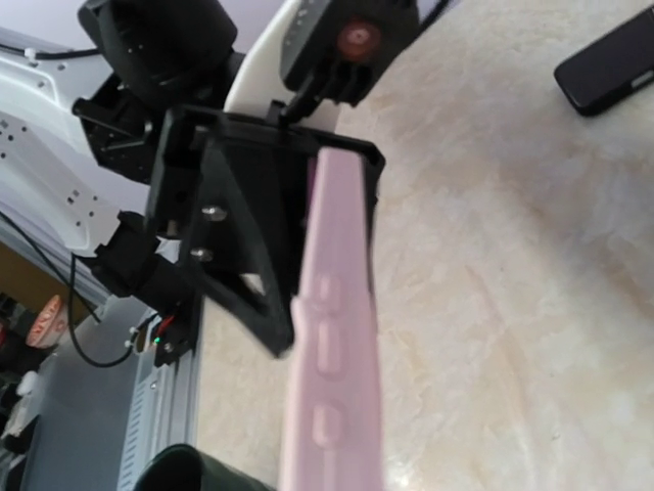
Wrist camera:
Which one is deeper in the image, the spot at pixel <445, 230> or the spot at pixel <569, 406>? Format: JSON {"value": "spot at pixel <445, 230>"}
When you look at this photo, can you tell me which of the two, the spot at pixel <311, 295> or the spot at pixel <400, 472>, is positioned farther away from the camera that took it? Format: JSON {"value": "spot at pixel <400, 472>"}
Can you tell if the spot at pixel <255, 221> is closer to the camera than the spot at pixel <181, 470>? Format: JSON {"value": true}
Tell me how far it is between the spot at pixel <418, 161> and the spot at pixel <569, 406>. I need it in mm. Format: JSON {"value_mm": 291}
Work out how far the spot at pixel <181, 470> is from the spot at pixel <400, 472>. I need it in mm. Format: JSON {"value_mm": 150}
